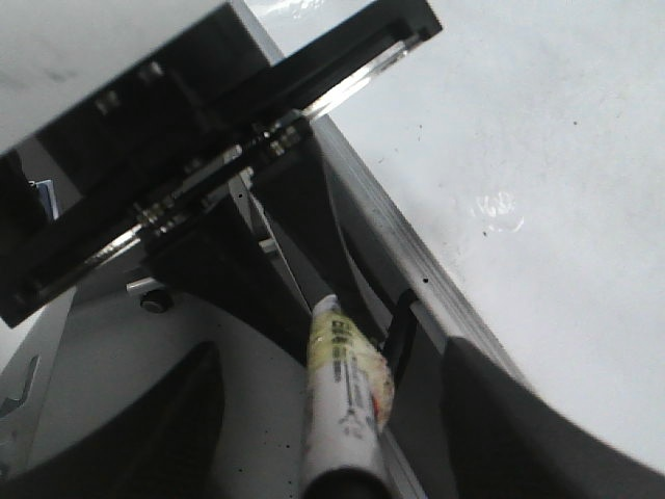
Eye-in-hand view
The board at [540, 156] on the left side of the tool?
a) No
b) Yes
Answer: a) No
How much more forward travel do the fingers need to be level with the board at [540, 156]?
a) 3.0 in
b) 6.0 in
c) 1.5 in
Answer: b) 6.0 in
